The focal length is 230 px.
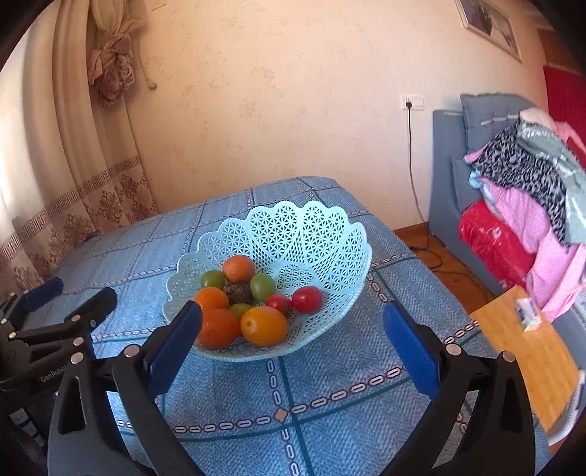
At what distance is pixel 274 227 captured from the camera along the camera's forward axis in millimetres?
307

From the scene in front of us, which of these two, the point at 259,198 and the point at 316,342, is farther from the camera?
the point at 259,198

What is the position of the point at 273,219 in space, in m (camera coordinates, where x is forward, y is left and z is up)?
(0.306, 0.023, 0.029)

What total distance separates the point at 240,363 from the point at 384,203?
1350mm

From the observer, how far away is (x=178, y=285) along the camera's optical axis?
230 millimetres

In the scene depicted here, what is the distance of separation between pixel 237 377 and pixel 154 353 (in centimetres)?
13.6

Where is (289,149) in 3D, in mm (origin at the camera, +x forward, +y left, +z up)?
(1090, 6, 466)

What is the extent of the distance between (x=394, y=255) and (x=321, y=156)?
97.8 cm

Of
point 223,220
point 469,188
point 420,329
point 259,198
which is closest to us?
point 420,329

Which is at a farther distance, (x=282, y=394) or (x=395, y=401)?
(x=282, y=394)

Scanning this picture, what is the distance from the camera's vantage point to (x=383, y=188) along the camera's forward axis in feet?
4.165

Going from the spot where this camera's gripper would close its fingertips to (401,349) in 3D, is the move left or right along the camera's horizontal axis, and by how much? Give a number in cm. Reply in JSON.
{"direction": "right", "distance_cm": 4.8}

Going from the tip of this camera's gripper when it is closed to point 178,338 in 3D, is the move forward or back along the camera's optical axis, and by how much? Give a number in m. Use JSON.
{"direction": "back", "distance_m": 0.050}

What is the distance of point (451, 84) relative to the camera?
93.1 cm

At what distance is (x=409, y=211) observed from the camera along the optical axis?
1.384 m

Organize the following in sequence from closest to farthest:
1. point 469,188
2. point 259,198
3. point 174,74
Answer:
1. point 259,198
2. point 174,74
3. point 469,188

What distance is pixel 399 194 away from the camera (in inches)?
51.37

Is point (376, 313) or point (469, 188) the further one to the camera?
point (469, 188)

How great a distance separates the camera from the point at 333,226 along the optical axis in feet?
0.851

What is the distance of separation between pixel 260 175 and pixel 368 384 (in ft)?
3.662

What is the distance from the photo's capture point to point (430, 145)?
1.151 metres

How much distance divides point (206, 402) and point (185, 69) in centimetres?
125.4

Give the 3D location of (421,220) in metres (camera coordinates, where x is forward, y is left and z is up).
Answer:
(1.437, -0.946, 0.139)

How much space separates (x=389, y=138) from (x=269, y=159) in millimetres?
698

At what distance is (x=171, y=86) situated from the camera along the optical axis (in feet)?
2.670

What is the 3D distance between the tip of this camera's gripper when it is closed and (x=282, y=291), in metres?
0.119

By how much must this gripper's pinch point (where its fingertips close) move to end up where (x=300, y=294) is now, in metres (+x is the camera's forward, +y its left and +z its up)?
(0.078, -0.008, -0.014)
